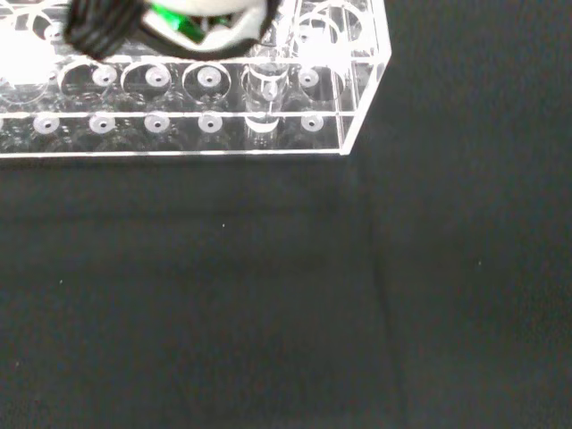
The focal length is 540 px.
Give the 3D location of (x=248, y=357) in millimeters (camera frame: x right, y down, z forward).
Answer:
(-16, 57, 221)

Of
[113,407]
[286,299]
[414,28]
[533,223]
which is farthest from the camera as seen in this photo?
[414,28]

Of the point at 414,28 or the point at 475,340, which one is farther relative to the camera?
the point at 414,28

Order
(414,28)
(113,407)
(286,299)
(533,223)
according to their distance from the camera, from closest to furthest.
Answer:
(113,407) < (286,299) < (533,223) < (414,28)

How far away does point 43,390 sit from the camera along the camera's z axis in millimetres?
209

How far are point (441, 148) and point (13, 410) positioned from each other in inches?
8.46

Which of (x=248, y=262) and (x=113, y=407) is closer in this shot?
(x=113, y=407)

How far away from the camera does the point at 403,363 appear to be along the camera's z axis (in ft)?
0.745

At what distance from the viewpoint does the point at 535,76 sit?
0.948ft

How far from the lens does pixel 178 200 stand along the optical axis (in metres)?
0.243

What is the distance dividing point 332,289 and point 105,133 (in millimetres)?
124

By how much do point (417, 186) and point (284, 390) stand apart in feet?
0.367

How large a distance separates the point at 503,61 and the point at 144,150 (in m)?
0.191

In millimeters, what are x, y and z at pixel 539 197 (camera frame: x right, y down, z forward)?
(120, -8, 263)

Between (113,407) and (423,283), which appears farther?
(423,283)

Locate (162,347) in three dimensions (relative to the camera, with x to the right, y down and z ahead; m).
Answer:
(-0.051, 0.053, 0.219)

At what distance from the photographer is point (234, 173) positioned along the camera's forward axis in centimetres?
25.1

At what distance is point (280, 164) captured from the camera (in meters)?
0.255

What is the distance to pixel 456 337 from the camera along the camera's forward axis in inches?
9.19

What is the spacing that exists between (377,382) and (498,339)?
57 millimetres

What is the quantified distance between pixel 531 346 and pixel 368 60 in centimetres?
14.0

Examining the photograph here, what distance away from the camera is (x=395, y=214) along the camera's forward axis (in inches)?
9.91

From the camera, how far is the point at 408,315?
235 mm
